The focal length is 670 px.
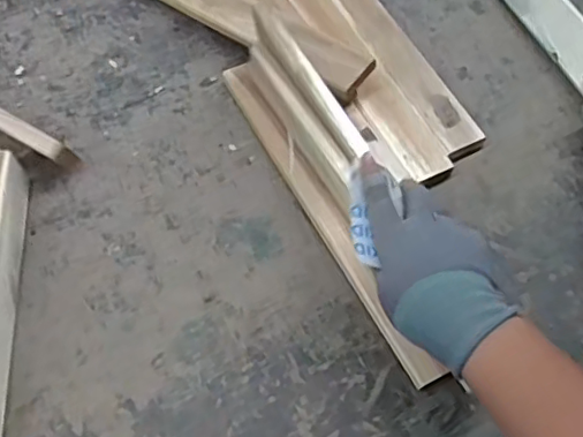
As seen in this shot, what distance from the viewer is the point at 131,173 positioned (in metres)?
0.647

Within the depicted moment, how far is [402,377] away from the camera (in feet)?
1.821

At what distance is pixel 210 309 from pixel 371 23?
0.366 meters

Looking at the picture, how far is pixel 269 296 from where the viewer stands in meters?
0.591

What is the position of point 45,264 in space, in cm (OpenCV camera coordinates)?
(-21.7, 4.0, 59.3)

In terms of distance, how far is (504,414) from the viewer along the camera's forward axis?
422 millimetres

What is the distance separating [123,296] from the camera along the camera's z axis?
0.585 meters

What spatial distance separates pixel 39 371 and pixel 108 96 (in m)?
0.289

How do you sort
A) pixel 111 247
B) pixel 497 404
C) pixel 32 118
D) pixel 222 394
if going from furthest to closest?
pixel 32 118
pixel 111 247
pixel 222 394
pixel 497 404

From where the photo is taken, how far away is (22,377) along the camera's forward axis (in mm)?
545

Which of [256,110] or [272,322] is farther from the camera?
[256,110]

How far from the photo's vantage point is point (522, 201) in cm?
64.5

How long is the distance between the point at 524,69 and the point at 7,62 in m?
0.565

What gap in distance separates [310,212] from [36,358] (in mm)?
264

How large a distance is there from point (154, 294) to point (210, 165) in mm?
142

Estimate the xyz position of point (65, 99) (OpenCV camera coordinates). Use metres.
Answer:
(-0.235, -0.123, 0.687)

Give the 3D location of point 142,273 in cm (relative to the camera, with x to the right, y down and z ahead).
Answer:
(-13.2, 4.9, 59.7)

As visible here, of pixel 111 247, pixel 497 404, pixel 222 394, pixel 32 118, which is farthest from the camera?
pixel 32 118

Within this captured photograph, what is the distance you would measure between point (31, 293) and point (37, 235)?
5.7 centimetres

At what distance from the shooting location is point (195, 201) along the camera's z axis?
635 mm

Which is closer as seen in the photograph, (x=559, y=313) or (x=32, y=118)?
(x=559, y=313)

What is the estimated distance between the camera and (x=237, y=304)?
0.585 metres

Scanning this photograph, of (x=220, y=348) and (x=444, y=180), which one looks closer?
(x=220, y=348)
